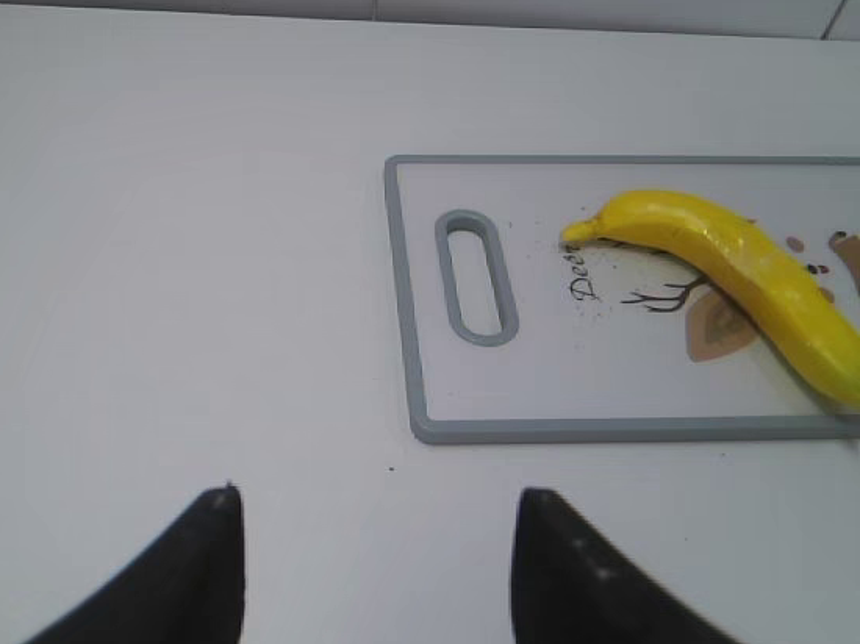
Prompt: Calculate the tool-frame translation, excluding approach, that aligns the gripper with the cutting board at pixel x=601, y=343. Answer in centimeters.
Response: 13.0 right; 7.9 down

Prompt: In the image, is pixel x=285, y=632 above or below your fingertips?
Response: below

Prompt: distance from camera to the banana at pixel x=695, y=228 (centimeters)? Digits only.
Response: 45.4

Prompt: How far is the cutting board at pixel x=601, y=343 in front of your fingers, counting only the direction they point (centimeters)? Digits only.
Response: 30.6

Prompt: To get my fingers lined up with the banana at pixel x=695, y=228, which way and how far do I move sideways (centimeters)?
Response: 19.0 right

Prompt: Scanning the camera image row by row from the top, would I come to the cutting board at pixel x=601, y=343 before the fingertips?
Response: yes

